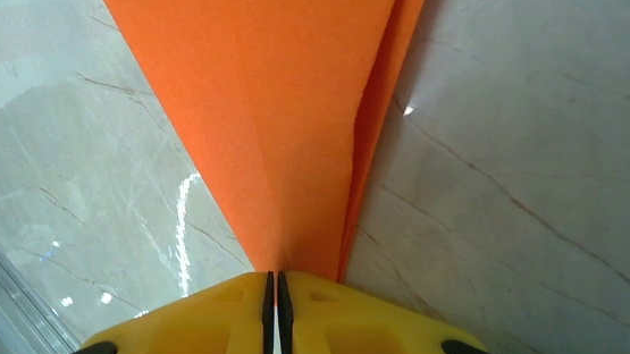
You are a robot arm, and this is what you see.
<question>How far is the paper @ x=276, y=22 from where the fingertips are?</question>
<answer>approximately 57 mm</answer>
